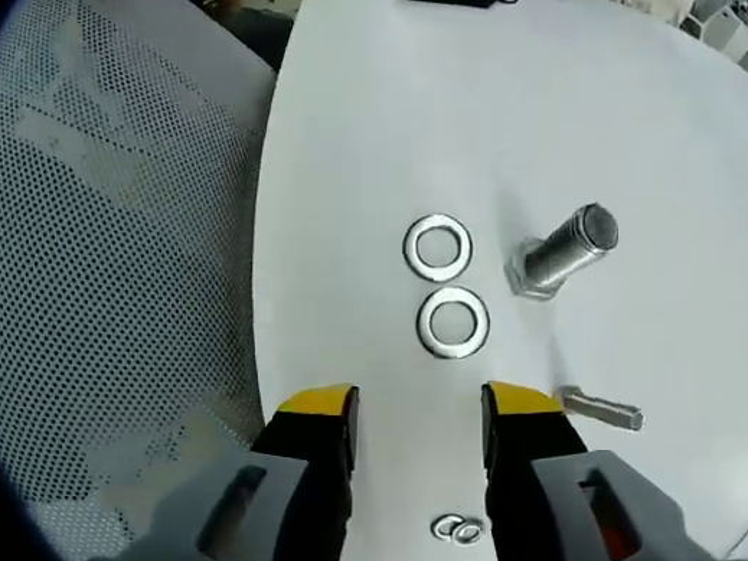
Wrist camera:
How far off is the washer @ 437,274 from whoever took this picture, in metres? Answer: 0.154
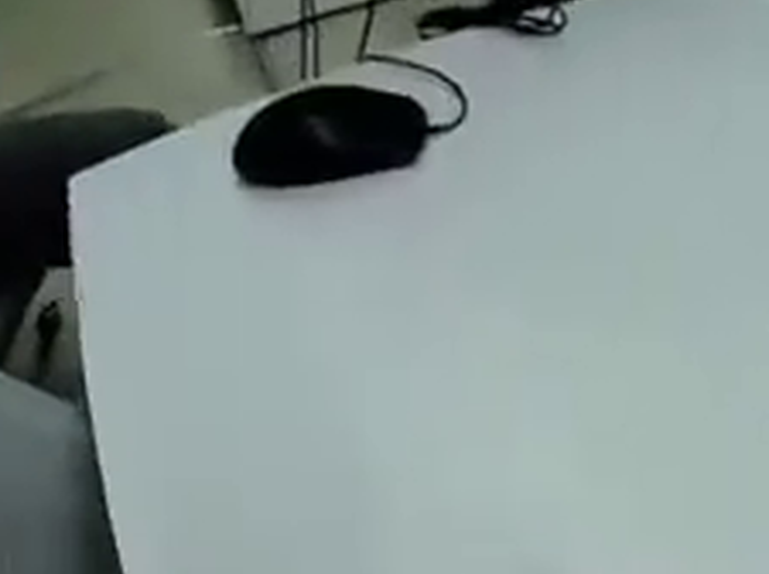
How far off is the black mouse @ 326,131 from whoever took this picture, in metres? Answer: 0.389
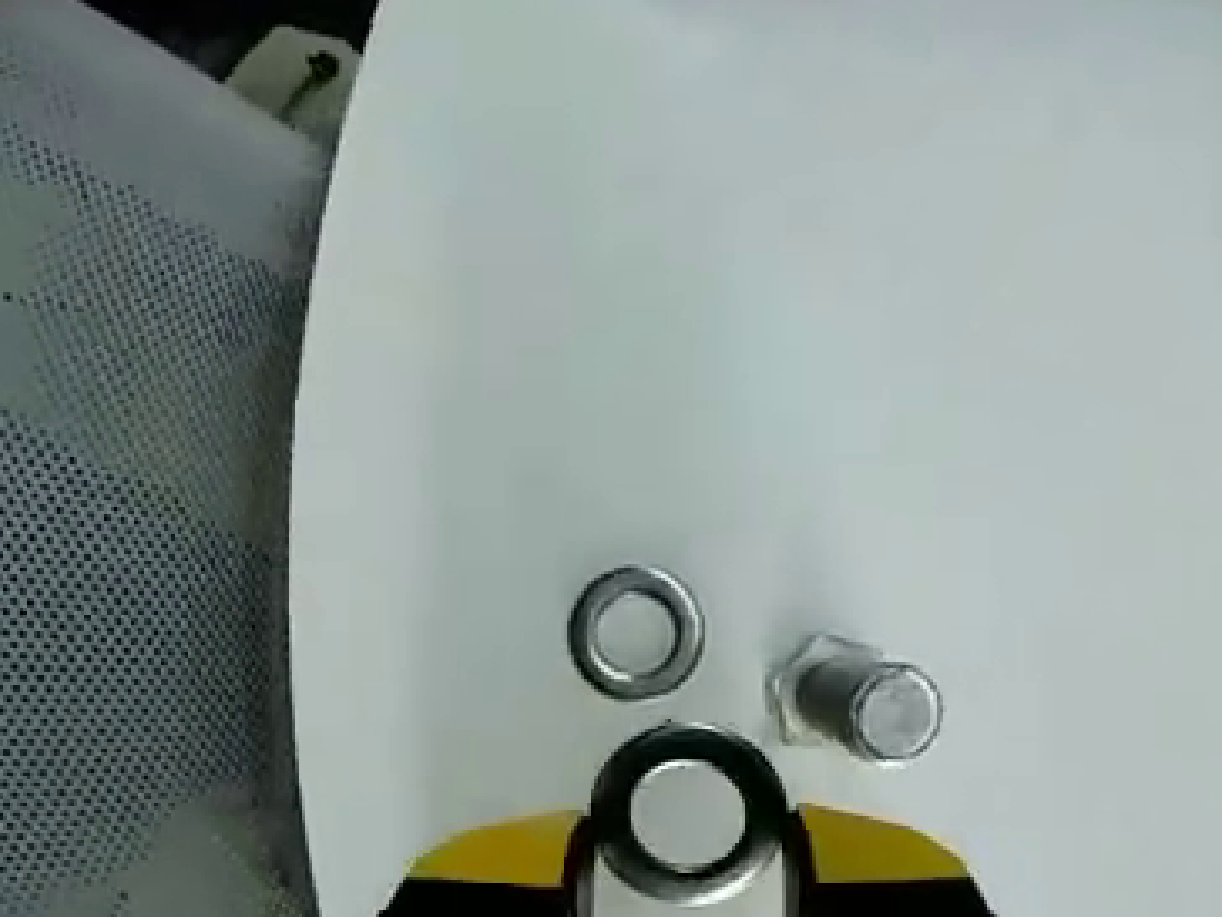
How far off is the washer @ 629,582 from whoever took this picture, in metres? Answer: 0.191
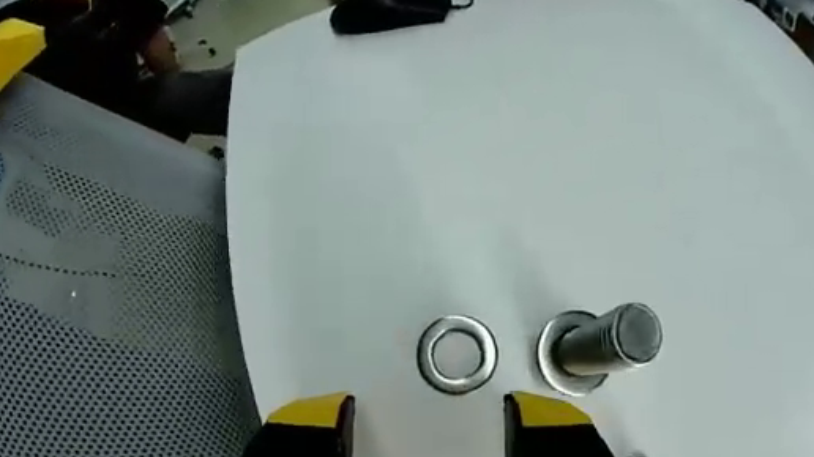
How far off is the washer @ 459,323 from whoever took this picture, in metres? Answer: 0.150
